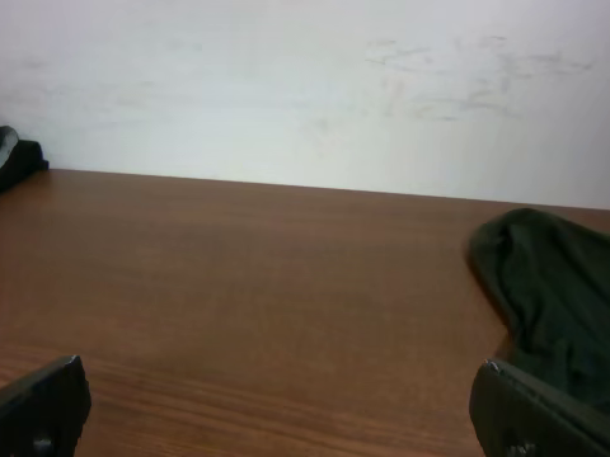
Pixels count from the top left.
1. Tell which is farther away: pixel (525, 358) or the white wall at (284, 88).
The white wall at (284, 88)
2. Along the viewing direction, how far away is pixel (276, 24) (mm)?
536 mm
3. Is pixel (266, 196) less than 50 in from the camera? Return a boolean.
True
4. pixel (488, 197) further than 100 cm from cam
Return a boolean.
False
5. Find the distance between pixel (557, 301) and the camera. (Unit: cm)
38.4 cm
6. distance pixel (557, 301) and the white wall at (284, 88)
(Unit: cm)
41.2 cm
